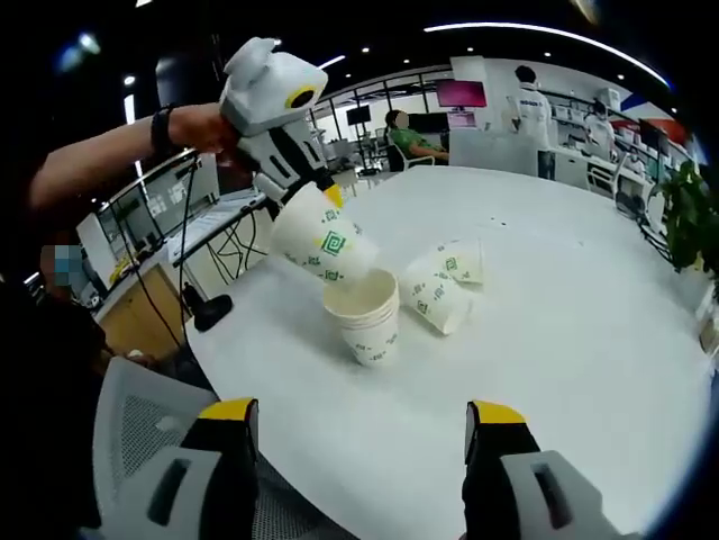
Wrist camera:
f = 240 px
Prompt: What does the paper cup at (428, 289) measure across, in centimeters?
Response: 5.9 cm.

